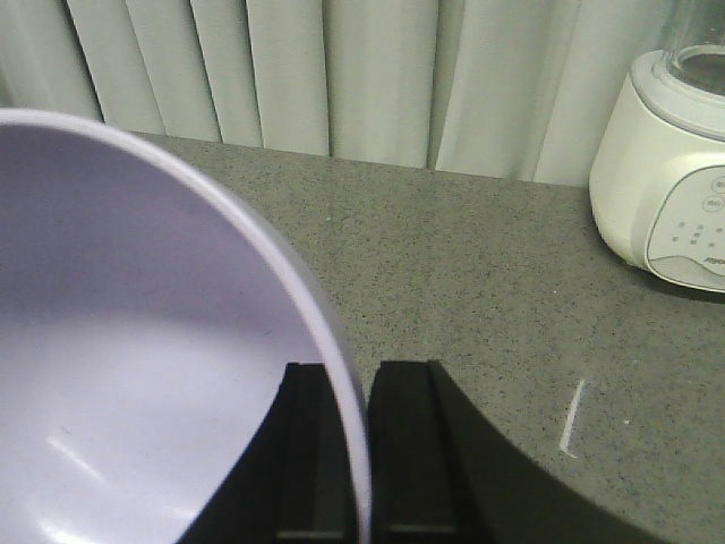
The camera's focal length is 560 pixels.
Can you see whether the surface at x=454, y=376 or the surface at x=384, y=373 is farther from the camera? Tell me briefly.
Answer: Looks like the surface at x=454, y=376.
Can you see whether the surface at x=508, y=149 or the surface at x=692, y=112 is farther from the camera? Tell me briefly.
Answer: Looks like the surface at x=508, y=149.
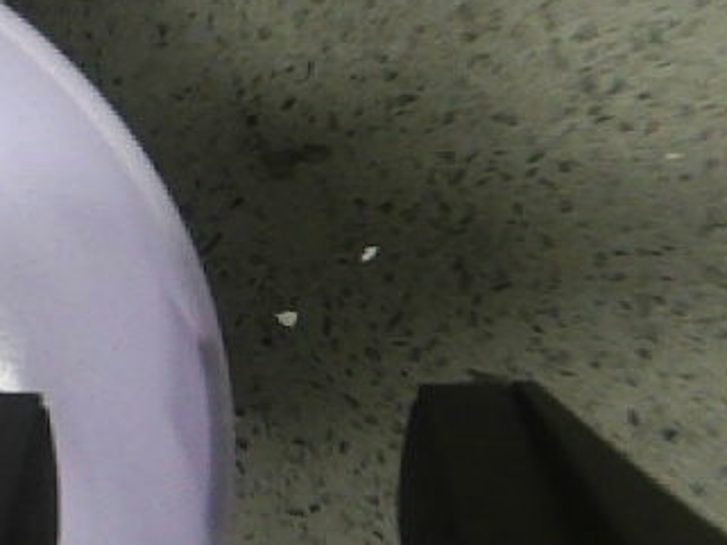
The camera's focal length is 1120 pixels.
Can you see whether the surface at x=569, y=57 or the surface at x=166, y=487 is farther from the camera? Tell me briefly.
Answer: Looks like the surface at x=569, y=57.
Can you see whether the surface at x=157, y=23 or the surface at x=50, y=89 is farther from the camera? Tell me briefly.
Answer: Looks like the surface at x=157, y=23.
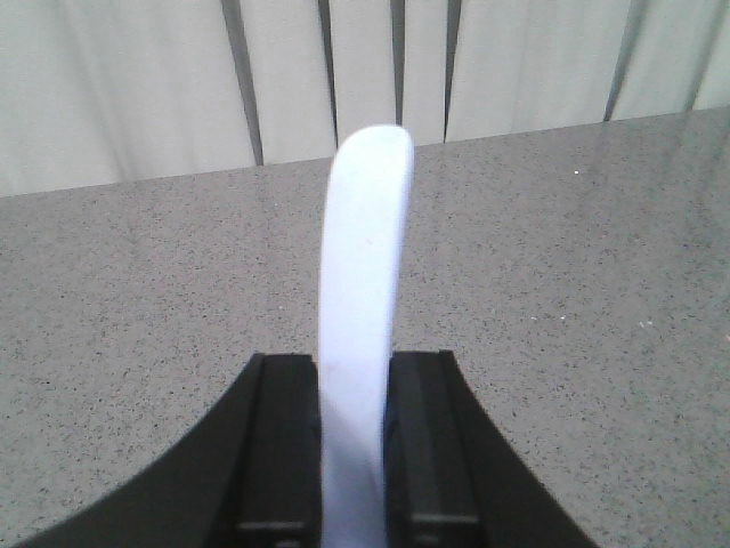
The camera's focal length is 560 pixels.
Can you see whether the surface at x=527, y=387 or the surface at x=33, y=143 is farther from the camera? Tell me briefly.
Answer: Looks like the surface at x=33, y=143.
Can you see whether the surface at x=594, y=83 or the surface at x=356, y=300 is farther from the camera? Tell me briefly.
Answer: Looks like the surface at x=594, y=83.
